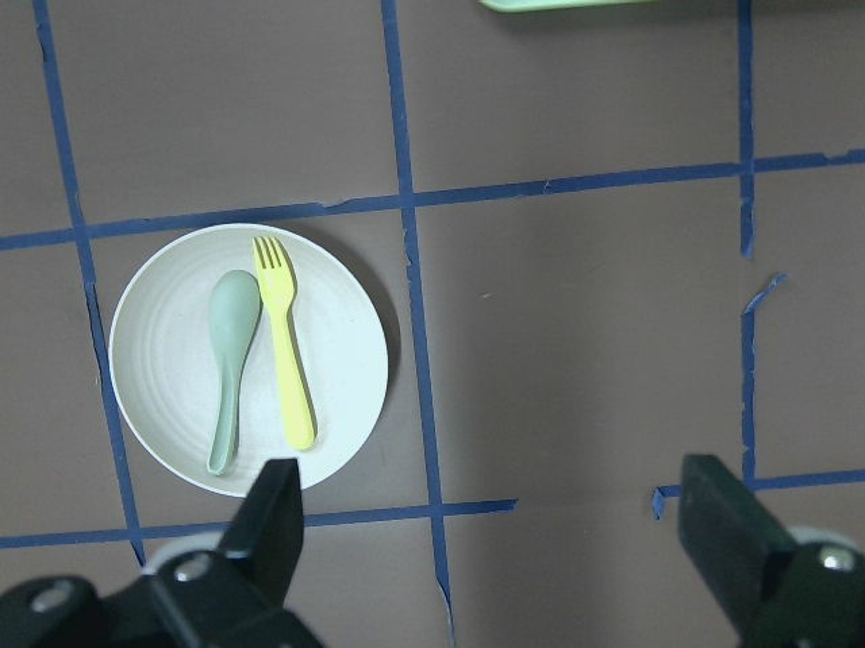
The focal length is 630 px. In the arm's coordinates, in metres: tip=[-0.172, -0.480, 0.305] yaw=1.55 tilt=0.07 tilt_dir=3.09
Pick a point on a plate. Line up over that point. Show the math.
Plate: pixel (164, 365)
Spot straight below the gripper: (468, 316)
Offset right in the picture ~ -0.225 m
Offset up in the picture ~ -0.032 m
Picture right, in the arm's axes = (cos(yaw), sin(yaw)) = (cos(1.55), sin(1.55)) = (0.021, 1.000)
Picture up, in the arm's axes = (-sin(yaw), cos(yaw)) = (-1.000, 0.021)
Move = offset right * picture right + offset up * picture up = -0.225 * (0.021, 1.000) + (-0.032) * (-1.000, 0.021) = (0.027, -0.226) m
Goal = tip + move = (-0.172, -0.480) + (0.027, -0.226) = (-0.145, -0.706) m
Length of the move = sqrt(0.027**2 + (-0.226)**2) = 0.228 m
Lined up already (within 0.02 m)? 0.228 >= 0.02, so no
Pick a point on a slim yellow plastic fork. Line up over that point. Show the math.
Slim yellow plastic fork: pixel (275, 270)
Spot straight below the gripper: (468, 316)
Offset right in the picture ~ -0.137 m
Offset up in the picture ~ 0.036 m
Picture right, in the arm's axes = (cos(yaw), sin(yaw)) = (cos(1.55), sin(1.55)) = (0.021, 1.000)
Picture up, in the arm's axes = (-sin(yaw), cos(yaw)) = (-1.000, 0.021)
Move = offset right * picture right + offset up * picture up = -0.137 * (0.021, 1.000) + 0.036 * (-1.000, 0.021) = (-0.039, -0.136) m
Goal = tip + move = (-0.172, -0.480) + (-0.039, -0.136) = (-0.211, -0.616) m
Length of the move = sqrt((-0.039)**2 + (-0.136)**2) = 0.141 m
Lined up already (within 0.02 m)? 0.141 >= 0.02, so no
